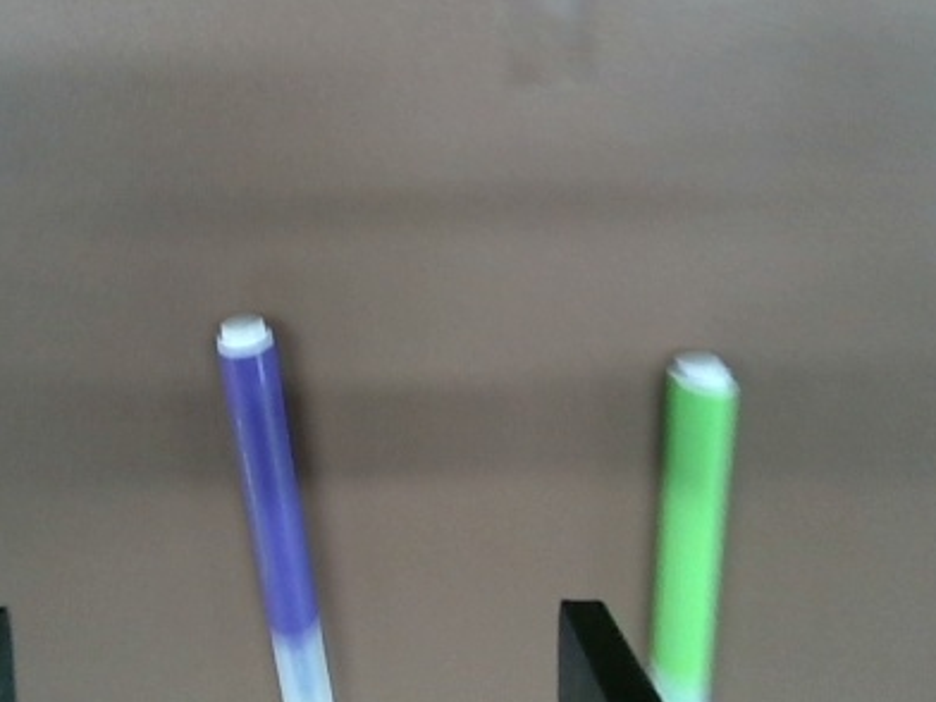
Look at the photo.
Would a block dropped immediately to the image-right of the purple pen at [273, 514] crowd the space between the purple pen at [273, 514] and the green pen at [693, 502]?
Yes.

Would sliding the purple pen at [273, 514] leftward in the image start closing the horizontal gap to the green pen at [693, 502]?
No.

